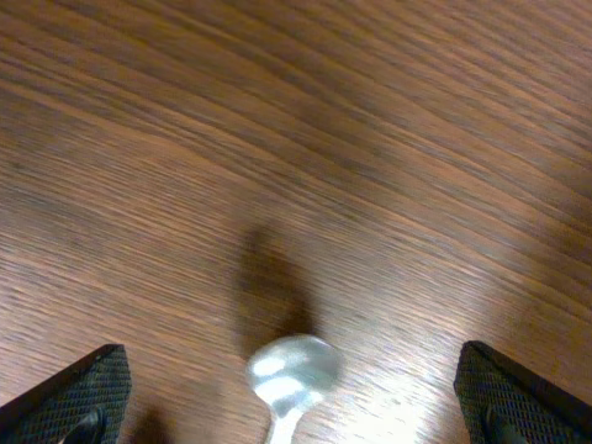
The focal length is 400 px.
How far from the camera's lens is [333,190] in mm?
117

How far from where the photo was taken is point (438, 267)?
12.5 centimetres

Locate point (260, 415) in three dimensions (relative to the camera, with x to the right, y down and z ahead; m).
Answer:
(-0.012, 0.064, 0.132)

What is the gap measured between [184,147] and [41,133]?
0.038 meters

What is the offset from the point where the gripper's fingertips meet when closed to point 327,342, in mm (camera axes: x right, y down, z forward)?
(11, 4, 32)

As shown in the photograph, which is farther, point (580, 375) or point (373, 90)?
point (580, 375)

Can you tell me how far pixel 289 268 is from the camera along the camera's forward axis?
0.121m

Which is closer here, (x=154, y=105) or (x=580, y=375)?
(x=154, y=105)

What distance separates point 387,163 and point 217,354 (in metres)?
0.078

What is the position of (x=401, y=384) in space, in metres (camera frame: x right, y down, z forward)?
(0.036, 0.055, 0.134)

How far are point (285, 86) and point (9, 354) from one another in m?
0.114

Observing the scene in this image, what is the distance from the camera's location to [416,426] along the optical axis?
139 millimetres

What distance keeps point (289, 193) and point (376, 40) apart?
48 millimetres

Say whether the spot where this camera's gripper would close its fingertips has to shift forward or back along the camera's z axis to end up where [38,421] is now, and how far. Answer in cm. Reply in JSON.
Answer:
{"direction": "back", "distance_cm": 3.2}

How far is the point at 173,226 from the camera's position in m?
0.115

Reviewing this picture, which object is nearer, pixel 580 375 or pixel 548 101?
pixel 548 101

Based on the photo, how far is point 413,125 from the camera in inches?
4.49

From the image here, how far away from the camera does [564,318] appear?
5.26 inches

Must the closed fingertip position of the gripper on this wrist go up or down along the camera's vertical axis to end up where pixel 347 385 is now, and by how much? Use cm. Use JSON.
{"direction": "down", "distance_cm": 2.0}

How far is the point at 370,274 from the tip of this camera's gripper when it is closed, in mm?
41

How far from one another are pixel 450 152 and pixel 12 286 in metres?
0.133

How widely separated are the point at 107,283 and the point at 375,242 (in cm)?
8.0

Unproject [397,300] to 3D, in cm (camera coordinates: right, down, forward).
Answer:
(3.2, 2.5, 12.6)

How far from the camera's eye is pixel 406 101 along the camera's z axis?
0.112 metres

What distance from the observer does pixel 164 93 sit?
107mm
